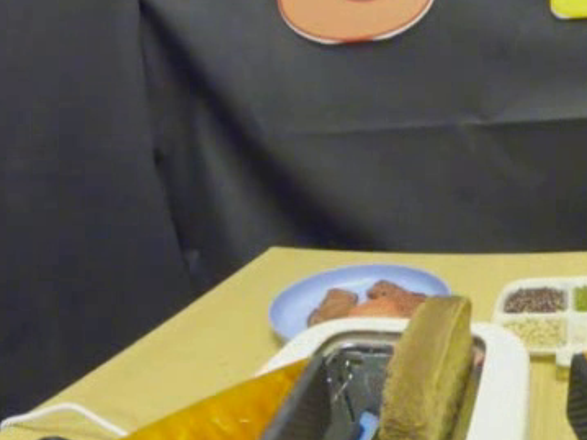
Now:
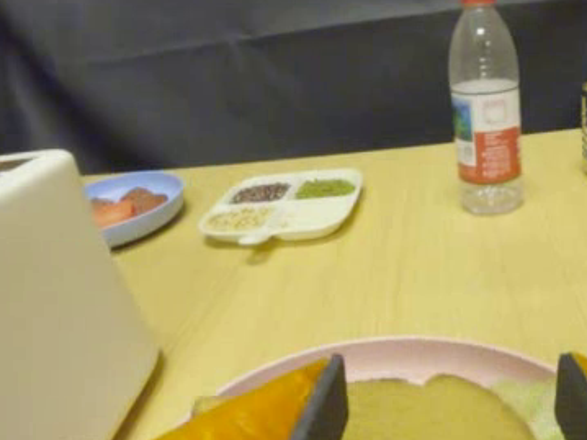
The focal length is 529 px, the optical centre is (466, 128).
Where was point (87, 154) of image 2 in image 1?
[289, 224]
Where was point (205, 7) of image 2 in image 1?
[440, 85]
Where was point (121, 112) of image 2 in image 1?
[337, 186]
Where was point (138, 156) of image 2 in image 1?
[352, 234]
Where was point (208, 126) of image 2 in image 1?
[434, 209]
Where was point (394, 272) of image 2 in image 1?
out of view
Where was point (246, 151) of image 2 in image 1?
[476, 239]
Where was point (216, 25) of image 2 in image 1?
[452, 106]
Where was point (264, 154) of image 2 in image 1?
[499, 245]
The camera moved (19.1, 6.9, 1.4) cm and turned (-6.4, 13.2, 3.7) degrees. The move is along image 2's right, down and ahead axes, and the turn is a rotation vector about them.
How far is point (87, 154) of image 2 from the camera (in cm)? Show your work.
Same point in image 1: (289, 224)
Lens distortion: too large to triangulate
Depth by eye ≈ 76.6 cm
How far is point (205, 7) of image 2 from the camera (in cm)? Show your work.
Same point in image 1: (440, 85)
Lens distortion: too large to triangulate
Depth by eye ≈ 76.3 cm
